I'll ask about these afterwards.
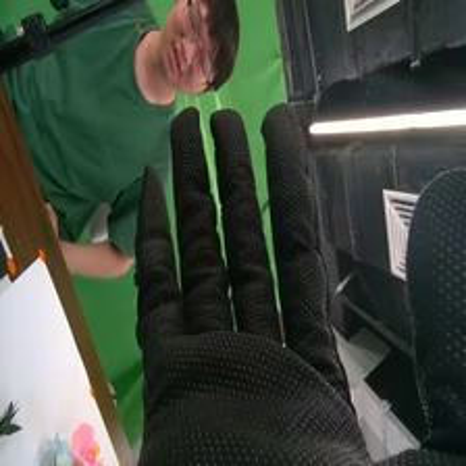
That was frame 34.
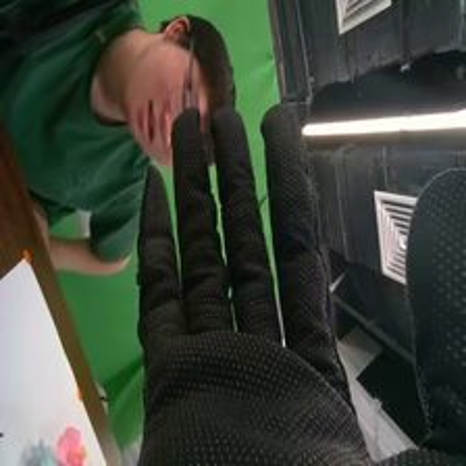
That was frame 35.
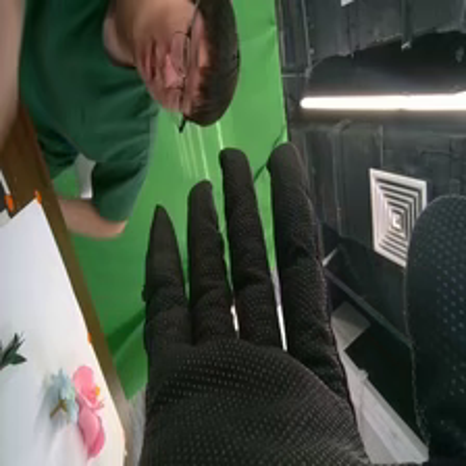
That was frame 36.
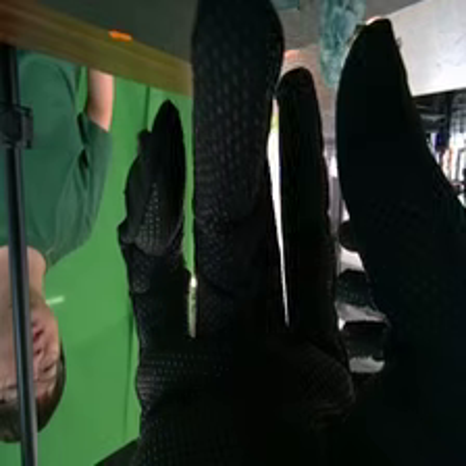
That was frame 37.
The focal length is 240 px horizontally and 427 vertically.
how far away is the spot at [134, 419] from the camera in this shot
151.3 centimetres
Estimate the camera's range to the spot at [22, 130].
30.6 centimetres
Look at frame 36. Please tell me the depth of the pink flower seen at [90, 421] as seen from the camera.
32.3 centimetres
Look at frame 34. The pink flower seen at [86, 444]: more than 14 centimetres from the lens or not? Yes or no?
Yes
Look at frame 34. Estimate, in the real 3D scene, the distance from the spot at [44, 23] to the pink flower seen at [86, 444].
38.2 centimetres
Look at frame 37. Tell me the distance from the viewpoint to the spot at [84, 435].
130.5 centimetres
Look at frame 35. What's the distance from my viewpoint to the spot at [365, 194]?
213.8 centimetres
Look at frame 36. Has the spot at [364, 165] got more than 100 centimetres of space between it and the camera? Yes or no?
Yes
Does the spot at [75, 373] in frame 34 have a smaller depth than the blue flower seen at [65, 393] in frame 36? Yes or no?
No
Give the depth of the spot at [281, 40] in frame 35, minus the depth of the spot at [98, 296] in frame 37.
141.4 centimetres
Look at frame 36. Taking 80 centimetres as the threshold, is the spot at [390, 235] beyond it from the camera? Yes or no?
Yes
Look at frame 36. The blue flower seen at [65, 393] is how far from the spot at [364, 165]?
233.0 centimetres
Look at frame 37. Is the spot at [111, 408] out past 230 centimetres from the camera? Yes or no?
No
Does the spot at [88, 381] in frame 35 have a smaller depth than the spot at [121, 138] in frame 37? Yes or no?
Yes
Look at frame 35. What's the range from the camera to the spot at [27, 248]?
35.5 centimetres
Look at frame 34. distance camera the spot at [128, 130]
70.8 centimetres
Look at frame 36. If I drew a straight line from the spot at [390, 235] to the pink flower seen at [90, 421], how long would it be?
226.3 centimetres
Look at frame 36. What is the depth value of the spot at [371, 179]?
199.8 centimetres
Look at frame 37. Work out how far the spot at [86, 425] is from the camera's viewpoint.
131.0 centimetres
